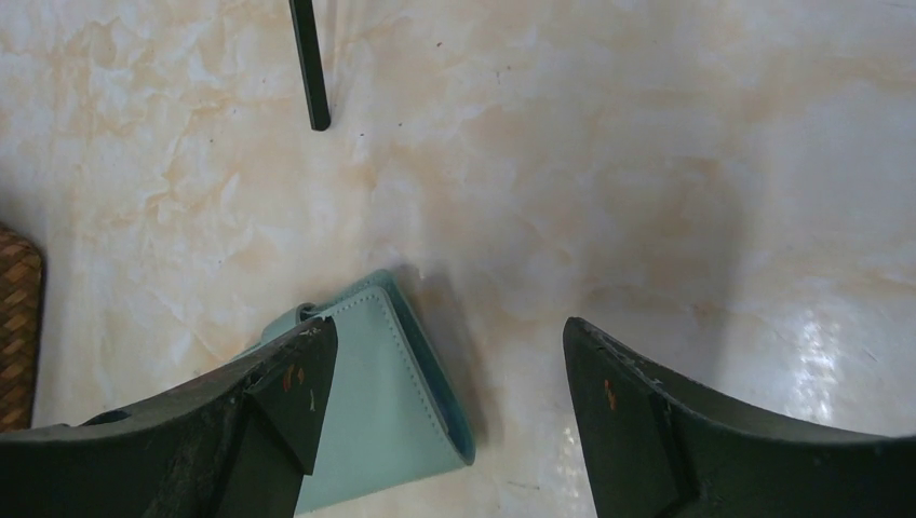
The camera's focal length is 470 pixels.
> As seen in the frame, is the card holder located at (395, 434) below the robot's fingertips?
Yes.
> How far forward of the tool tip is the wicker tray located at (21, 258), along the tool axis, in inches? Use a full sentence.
Projected onto the approach axis, the distance from the fingertips to the wicker tray located at (21, 258) comes to 4.7 in.
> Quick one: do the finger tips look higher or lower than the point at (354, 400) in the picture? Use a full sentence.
In the picture, the finger tips appear higher than the point at (354, 400).
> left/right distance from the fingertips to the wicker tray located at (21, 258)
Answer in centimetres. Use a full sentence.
The left-right offset of the wicker tray located at (21, 258) with respect to the end effector is 28.5 cm left.
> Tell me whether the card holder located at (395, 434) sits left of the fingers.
Yes
